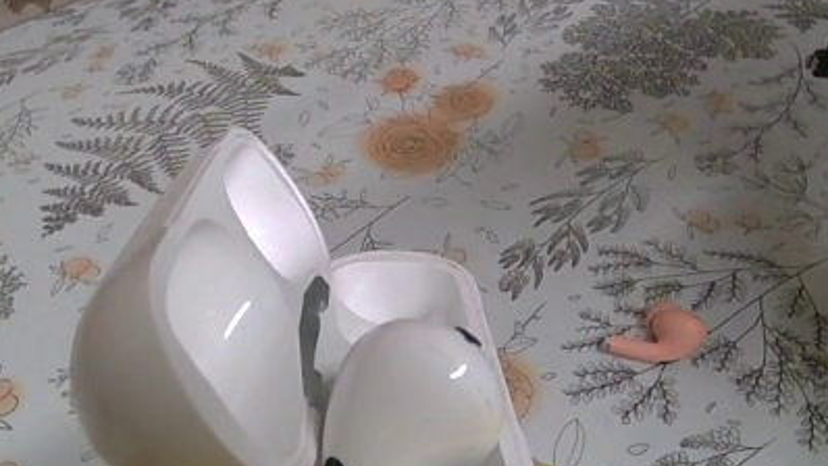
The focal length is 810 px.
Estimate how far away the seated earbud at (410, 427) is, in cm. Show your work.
True size ~ 1.4 cm
Edge pixels: (329, 408), (493, 448)
Apparent size = sqrt((493 - 329)**2 + (448 - 408)**2) = 169 px
Depth = focal length * true size / apparent size = 810 * 1.4 / 169 = 6.7 cm
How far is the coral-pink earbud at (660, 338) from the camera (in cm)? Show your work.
True size ~ 2.4 cm
Edge pixels: (635, 358), (693, 314)
Apparent size = sqrt((693 - 635)**2 + (358 - 314)**2) = 73 px
Depth = focal length * true size / apparent size = 810 * 2.4 / 73 = 26.6 cm
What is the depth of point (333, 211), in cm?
34.1
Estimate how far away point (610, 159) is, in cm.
35.6
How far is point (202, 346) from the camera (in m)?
0.062
